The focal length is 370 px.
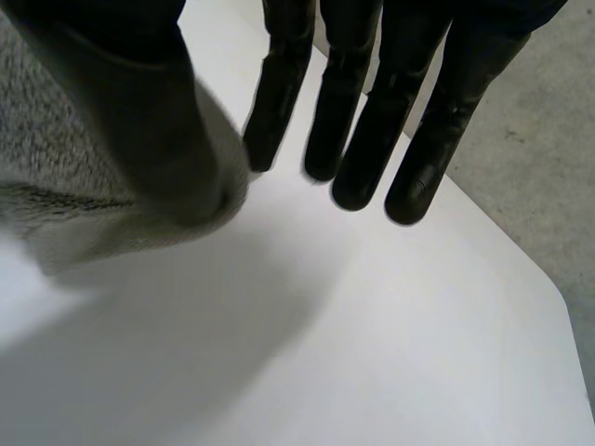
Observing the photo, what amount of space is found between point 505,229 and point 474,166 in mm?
113

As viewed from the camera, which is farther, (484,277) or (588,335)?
(588,335)

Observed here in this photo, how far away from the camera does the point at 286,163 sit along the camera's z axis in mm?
330

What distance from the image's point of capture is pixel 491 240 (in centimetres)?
52.3

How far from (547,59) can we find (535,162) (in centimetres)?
14.0

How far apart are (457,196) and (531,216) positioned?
119 millimetres

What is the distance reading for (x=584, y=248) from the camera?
54.3 cm

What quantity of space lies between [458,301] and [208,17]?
16.86 inches

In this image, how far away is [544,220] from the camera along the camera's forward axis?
556 millimetres

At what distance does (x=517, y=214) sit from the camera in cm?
57.0

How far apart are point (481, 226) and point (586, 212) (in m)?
0.149

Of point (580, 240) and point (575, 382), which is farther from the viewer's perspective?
point (580, 240)

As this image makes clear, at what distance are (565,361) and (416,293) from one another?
0.817ft

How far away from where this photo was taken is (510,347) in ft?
1.147

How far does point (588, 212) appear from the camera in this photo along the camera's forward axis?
0.525 metres

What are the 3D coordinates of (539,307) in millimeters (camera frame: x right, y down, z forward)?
(315, 112, 466)

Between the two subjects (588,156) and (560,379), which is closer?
(560,379)

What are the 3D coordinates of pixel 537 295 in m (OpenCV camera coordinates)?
(0.328, 0.103, 0.489)

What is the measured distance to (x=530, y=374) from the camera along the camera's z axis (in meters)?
0.344

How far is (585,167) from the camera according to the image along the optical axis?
20.00 inches

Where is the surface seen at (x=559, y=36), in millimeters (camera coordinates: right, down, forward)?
(346, -239, 474)
